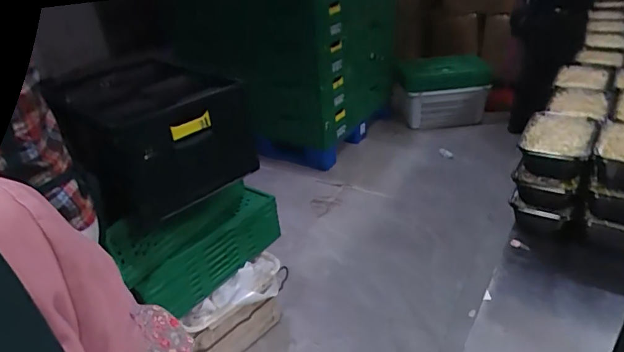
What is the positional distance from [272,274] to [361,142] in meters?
1.444

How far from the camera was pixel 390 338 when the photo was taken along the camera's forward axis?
1720 mm

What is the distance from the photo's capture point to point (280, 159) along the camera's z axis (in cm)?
295.3

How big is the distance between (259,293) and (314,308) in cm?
36.6

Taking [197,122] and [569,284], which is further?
[197,122]

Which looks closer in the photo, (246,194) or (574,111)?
(574,111)

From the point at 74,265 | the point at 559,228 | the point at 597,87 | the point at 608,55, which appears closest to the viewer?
the point at 74,265

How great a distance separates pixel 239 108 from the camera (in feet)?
3.823

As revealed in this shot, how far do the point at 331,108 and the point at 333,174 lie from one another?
0.439 metres

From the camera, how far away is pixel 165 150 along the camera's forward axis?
44.61 inches

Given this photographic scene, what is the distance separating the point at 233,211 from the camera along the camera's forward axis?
65.54 inches

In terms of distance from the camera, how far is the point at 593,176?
2.707ft

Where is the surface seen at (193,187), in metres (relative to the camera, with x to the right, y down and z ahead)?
(-0.311, 0.030, 1.163)

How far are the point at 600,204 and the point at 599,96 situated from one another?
33.6cm

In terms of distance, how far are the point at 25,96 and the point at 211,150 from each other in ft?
1.514

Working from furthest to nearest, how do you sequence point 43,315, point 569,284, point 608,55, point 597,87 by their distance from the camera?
1. point 608,55
2. point 597,87
3. point 569,284
4. point 43,315

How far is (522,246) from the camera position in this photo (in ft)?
2.970

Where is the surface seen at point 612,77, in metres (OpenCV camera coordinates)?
(0.778, -0.255, 1.147)

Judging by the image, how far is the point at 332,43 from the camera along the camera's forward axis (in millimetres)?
2248

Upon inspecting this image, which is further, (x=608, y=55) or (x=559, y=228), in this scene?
(x=608, y=55)

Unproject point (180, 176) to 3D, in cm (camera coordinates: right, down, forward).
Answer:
(-34.0, 0.2, 114.6)

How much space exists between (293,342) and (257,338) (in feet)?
0.584

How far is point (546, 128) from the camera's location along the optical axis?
920 mm
